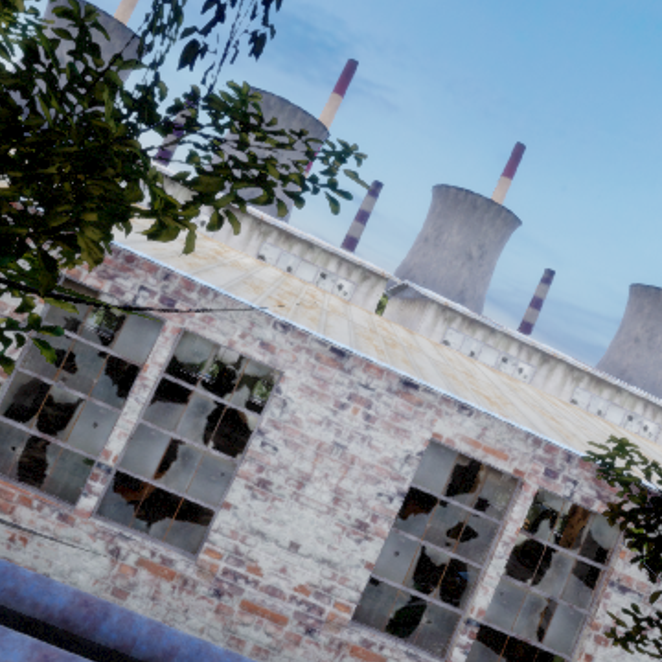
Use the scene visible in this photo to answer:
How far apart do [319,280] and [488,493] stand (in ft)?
169

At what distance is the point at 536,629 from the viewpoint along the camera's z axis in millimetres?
13147

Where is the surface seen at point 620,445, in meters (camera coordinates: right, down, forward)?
(2.83, 1.10, 5.67)

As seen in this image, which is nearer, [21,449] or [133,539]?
[133,539]

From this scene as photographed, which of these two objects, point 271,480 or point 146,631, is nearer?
point 146,631

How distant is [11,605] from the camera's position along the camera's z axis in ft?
23.6

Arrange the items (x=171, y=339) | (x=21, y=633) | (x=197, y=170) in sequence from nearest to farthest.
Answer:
(x=197, y=170)
(x=21, y=633)
(x=171, y=339)

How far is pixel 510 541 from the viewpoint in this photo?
975 centimetres

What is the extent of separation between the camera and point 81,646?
7.23 m

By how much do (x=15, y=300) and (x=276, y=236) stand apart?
2265 centimetres

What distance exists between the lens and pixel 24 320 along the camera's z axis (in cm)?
924

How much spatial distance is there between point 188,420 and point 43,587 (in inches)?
506

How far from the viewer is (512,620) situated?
15753 millimetres

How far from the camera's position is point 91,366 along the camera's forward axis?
20.1 meters

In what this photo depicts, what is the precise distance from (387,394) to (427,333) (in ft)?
75.1

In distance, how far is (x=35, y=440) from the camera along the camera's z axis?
13.8 meters

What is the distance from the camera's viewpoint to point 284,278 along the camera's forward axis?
45.6 ft

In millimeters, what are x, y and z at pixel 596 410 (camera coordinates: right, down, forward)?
(32508, 9508, 70835)

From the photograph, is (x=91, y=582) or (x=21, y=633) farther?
(x=91, y=582)

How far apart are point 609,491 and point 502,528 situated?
188 centimetres

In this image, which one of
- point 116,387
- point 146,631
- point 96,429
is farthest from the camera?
point 116,387

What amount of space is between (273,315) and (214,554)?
12.3 ft

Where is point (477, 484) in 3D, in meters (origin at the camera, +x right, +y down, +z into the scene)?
(4.75, 4.82, 19.18)
